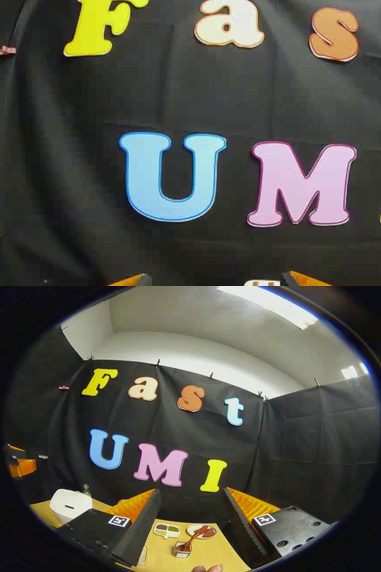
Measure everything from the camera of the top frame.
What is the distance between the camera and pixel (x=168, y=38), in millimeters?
It's 876 millimeters away.

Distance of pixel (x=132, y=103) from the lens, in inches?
Maybe 34.0 inches.

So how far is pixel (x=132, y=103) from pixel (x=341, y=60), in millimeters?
Around 727 millimeters.

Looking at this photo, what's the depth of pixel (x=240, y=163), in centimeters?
Depth: 83.6 centimeters.

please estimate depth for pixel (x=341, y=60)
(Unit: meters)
Close to 0.849 meters.

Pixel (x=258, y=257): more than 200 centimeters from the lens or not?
no

